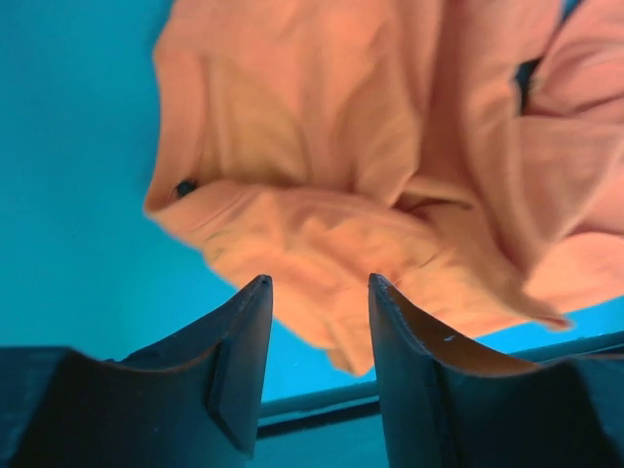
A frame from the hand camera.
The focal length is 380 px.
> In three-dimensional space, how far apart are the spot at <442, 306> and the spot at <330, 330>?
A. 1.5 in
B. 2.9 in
B
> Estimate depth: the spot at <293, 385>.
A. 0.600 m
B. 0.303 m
B
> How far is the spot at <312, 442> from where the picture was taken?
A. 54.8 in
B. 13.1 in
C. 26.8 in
B
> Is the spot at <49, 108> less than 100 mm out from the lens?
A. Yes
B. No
B
